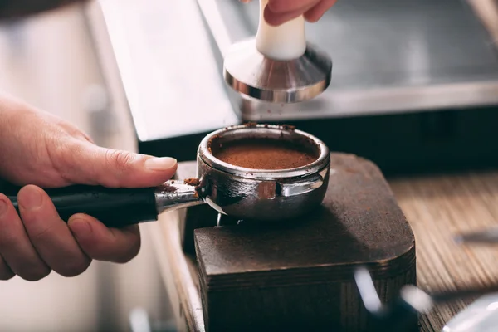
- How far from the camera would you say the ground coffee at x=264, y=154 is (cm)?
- About 57 centimeters from the camera.
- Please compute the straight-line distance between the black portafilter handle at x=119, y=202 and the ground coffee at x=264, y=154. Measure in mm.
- My estimate is 84 millimeters.
